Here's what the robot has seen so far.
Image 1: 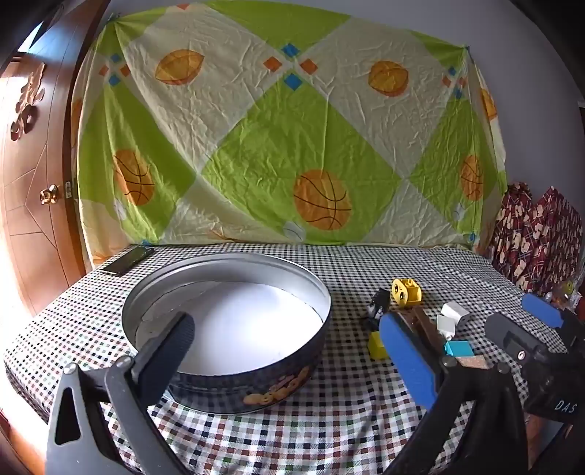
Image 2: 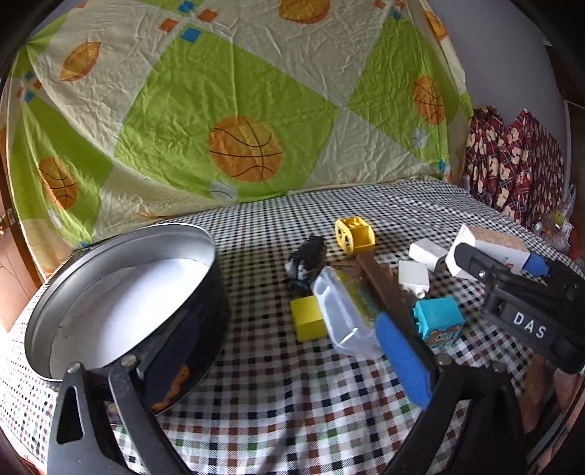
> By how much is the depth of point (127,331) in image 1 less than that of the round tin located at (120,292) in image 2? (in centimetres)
4.8 cm
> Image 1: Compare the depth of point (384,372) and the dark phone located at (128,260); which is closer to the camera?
point (384,372)
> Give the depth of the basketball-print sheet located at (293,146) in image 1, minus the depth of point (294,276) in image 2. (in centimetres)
28.2 cm
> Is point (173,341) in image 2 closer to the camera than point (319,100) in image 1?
yes
